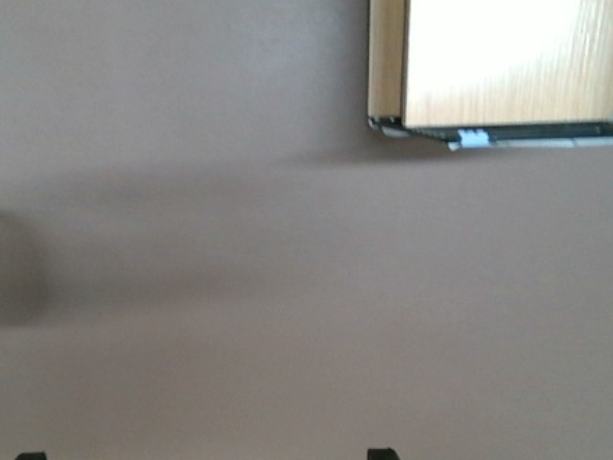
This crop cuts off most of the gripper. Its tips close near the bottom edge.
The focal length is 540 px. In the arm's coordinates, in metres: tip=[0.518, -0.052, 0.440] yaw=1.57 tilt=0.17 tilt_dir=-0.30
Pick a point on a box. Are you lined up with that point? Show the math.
Box: at (520, 28)
Spot straight below the gripper: (260, 192)
Error right in the image: about 0.198 m
Error up in the image: about 0.142 m
Image right, in the arm's axes = (cos(yaw), sin(yaw)) = (cos(1.57), sin(1.57)) = (0.001, 1.000)
Image up, in the arm's axes = (-sin(yaw), cos(yaw)) = (-1.000, 0.001)
Move = error right * image right + error up * image up = 0.198 * (0.001, 1.000) + 0.142 * (-1.000, 0.001) = (-0.142, 0.198) m
Goal = tip + move = (0.518, -0.052) + (-0.142, 0.198) = (0.376, 0.146) m
Length of the move = sqrt((-0.142)^2 + 0.198^2) = 0.244 m
Lined up (within 0.02 m)? 0.244 >= 0.02, so no
